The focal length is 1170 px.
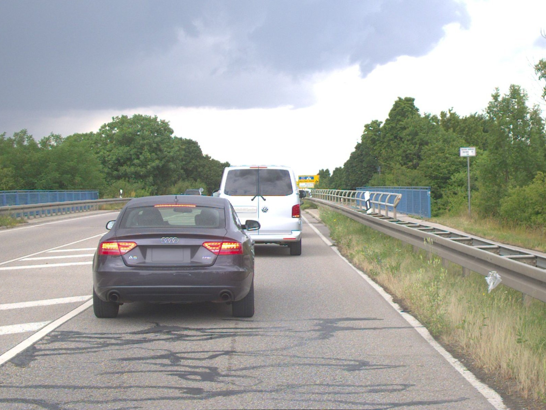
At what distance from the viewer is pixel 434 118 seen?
79.2 meters

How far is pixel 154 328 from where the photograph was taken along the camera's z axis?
12393 millimetres

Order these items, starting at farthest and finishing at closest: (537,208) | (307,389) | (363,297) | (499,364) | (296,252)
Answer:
1. (537,208)
2. (296,252)
3. (363,297)
4. (499,364)
5. (307,389)

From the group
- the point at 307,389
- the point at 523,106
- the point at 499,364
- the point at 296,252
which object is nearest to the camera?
the point at 307,389

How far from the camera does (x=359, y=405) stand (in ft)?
27.0

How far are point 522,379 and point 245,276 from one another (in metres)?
4.43

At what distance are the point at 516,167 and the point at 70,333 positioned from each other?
29108mm

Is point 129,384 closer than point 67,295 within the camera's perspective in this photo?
Yes

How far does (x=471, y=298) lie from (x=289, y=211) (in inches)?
457

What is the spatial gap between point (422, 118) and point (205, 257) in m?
68.0

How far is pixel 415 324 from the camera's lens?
509 inches

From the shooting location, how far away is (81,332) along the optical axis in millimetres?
12289

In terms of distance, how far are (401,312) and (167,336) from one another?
3316 mm

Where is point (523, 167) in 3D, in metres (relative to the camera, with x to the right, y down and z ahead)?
(8.44, -1.26, 39.23)

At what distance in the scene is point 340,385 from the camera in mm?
9069

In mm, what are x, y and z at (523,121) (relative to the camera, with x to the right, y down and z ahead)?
(8462, -2784, 39284)

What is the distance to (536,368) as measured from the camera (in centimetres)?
878

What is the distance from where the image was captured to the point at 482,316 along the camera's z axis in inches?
459

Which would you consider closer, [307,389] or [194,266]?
[307,389]

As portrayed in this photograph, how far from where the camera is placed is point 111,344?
37.3 ft

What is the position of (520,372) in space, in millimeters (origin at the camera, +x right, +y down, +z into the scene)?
(1855, 1246, 8760)

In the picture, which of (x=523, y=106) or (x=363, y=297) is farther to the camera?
(x=523, y=106)

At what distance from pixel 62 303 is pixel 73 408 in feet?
23.7
